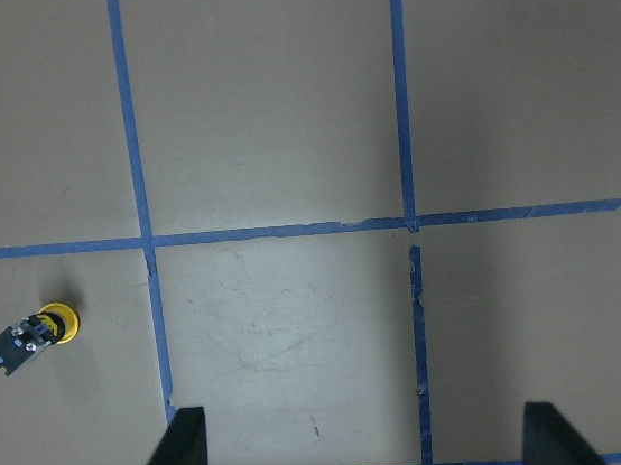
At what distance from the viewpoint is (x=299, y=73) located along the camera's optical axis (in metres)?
0.443

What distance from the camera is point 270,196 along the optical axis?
46.4cm

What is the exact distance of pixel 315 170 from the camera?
0.457 meters

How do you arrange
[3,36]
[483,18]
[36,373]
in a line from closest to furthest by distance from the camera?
[483,18] → [3,36] → [36,373]

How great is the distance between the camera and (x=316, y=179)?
1.504ft

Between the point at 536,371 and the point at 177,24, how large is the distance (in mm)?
440

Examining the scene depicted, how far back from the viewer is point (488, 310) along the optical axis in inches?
18.41

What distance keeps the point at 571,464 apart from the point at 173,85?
1.383 ft

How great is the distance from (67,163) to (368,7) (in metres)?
0.294

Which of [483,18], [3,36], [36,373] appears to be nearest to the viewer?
[483,18]

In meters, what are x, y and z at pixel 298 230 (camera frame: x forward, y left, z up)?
(0.467, 0.010, 0.002)

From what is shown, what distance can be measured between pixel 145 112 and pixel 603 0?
39.3 centimetres

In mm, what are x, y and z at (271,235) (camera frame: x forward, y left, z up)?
(470, 34, -3)

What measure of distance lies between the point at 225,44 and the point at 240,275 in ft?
0.660

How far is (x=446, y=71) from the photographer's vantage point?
1.422ft

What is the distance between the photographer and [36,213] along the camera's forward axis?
48.3 cm

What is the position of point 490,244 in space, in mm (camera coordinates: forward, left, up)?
(457, -158, -11)

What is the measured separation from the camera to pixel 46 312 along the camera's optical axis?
19.03 inches

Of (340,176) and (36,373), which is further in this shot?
(36,373)

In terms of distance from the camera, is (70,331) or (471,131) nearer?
(471,131)

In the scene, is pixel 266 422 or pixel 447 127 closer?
pixel 447 127

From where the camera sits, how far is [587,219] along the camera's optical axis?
1.465 feet

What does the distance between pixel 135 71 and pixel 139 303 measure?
0.681 ft
